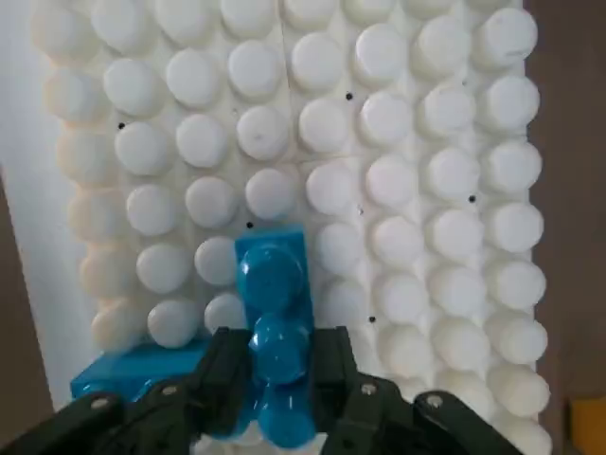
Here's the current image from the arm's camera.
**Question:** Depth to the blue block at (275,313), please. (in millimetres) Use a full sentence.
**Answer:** The blue block at (275,313) lies at roughly 135 millimetres from the camera.

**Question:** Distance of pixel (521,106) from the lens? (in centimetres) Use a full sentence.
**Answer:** Looking through the camera, pixel (521,106) is about 18.1 centimetres away.

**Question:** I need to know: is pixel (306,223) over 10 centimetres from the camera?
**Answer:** Yes.

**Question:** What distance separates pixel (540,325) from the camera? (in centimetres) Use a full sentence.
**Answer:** In this image, the depth of pixel (540,325) is roughly 19.9 centimetres.

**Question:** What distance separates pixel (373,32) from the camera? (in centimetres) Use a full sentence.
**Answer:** From the lens, pixel (373,32) is about 17.7 centimetres away.

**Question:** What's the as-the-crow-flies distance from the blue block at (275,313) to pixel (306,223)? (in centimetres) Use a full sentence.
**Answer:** Between the blue block at (275,313) and pixel (306,223), the distance is 7.2 centimetres.

